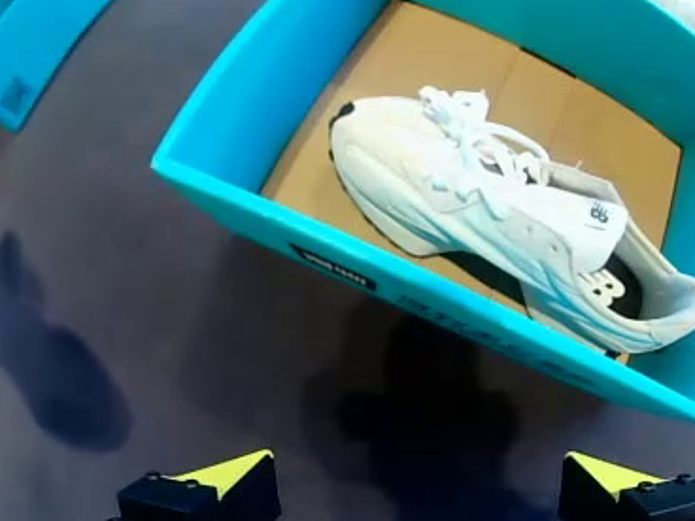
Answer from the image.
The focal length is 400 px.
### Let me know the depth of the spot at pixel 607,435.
10.7 in.

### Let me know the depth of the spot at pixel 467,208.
9.0 in.

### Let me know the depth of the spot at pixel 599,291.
10.0 in.

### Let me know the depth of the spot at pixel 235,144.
10.0 in.

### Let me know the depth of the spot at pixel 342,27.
12.0 in.

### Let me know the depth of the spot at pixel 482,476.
10.9 in.

